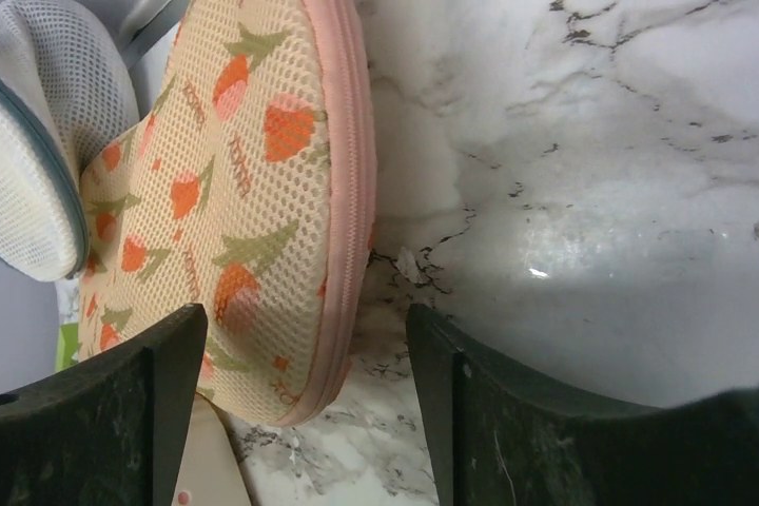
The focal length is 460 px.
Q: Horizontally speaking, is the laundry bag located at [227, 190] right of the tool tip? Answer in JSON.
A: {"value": false}
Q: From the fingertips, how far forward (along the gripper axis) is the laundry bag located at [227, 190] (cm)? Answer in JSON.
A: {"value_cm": 2.9}
